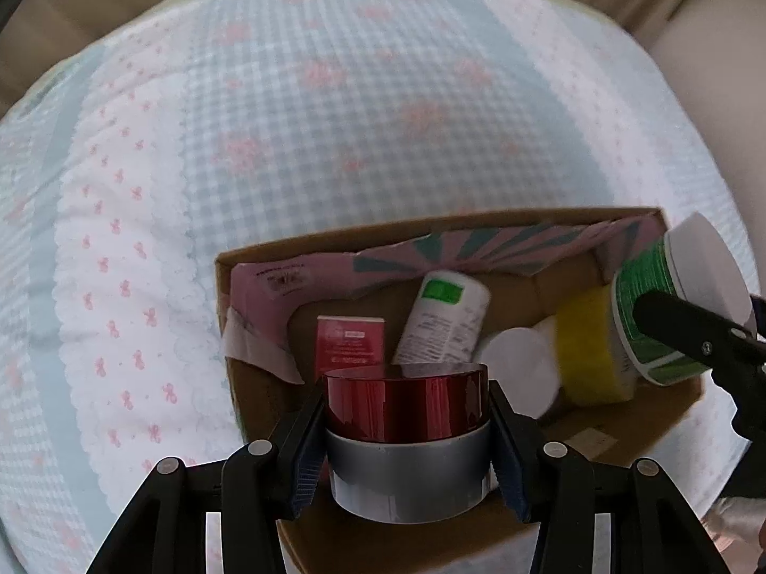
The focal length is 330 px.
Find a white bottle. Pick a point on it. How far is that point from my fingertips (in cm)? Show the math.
Where the fingertips would meet: pixel (407, 392), depth ≈ 13.1 cm
White bottle: pixel (444, 324), depth ≈ 19.6 cm
Forward = object depth - fingertip depth = 19.6 - 13.1 = 6.5 cm
Right of the fingertips ≈ 2.2 cm
Down from the fingertips ≈ -2.5 cm
Distance = sqrt(forward^2 + right^2 + down^2) = sqrt(6.5^2 + 2.2^2 + (-2.5)^2) = 7.3 cm
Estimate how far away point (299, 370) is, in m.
0.21
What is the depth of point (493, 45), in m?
0.31
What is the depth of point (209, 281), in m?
0.21
